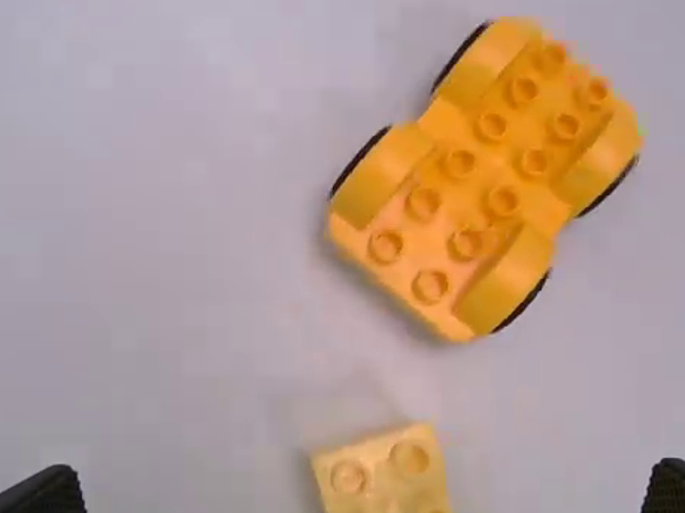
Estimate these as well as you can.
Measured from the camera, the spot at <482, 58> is 0.162m away.
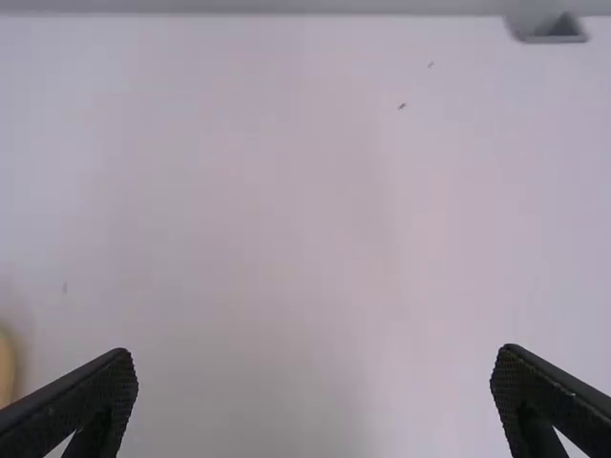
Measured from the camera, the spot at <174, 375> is 0.163m away.
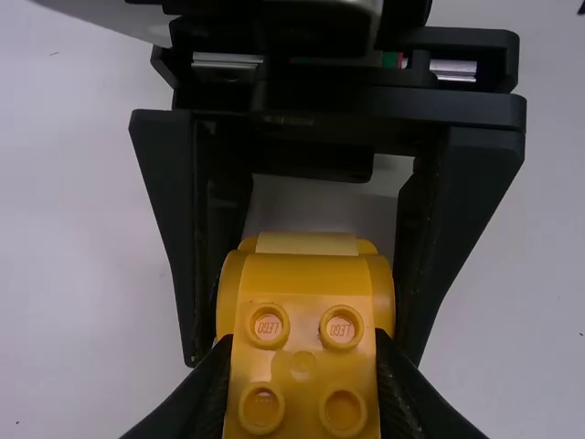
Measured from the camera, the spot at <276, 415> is 0.071m away.
